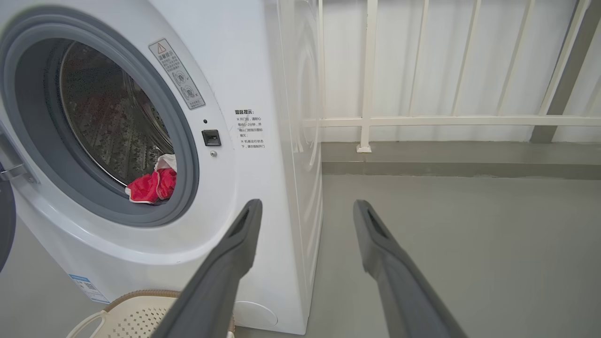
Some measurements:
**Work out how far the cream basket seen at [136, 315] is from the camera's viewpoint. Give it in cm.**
51.1 cm.

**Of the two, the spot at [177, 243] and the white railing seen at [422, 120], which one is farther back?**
The white railing seen at [422, 120].

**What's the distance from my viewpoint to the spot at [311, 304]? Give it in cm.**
59.7 cm.

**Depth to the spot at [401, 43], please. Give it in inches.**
42.0 in.

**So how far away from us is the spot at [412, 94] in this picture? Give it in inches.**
44.2 in.

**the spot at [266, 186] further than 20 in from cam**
No.

